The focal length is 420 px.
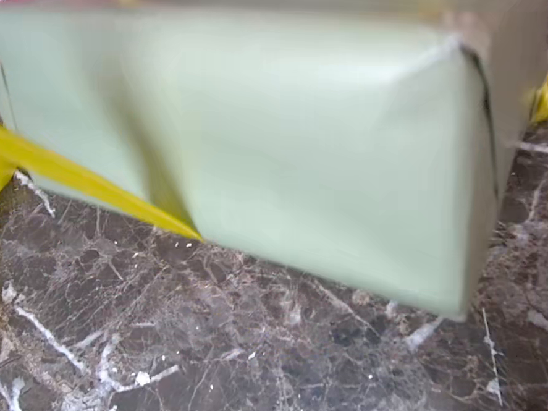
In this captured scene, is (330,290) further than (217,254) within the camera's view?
No

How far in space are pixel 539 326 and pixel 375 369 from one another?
7.1cm

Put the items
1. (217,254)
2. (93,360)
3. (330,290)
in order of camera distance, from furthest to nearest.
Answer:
(93,360), (217,254), (330,290)

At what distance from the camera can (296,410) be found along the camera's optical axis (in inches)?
7.58

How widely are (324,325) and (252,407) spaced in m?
0.050

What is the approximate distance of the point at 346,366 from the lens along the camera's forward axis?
18.6 cm

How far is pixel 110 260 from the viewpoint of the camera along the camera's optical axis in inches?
11.20

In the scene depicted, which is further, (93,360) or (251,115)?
(93,360)

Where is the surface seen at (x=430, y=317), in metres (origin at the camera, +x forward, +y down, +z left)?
(0.172, 0.046, -0.069)

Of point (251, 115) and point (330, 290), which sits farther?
point (330, 290)

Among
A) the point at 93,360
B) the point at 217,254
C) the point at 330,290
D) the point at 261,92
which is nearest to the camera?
the point at 261,92

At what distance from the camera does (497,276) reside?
0.162 meters

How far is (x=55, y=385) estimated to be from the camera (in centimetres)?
27.6

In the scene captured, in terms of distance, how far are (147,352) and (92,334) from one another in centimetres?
4.5

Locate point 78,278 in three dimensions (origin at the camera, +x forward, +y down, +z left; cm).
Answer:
(29.5, 4.3, 12.0)

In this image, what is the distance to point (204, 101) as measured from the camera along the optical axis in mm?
86

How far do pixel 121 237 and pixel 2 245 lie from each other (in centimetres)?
11.5

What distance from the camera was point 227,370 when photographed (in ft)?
0.715

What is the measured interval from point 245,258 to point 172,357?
0.205 ft

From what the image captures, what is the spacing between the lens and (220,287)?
23.5 cm

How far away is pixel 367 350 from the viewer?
0.183 meters

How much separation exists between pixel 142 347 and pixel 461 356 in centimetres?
17.3

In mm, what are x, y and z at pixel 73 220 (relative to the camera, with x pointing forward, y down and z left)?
(315, 9, 131)
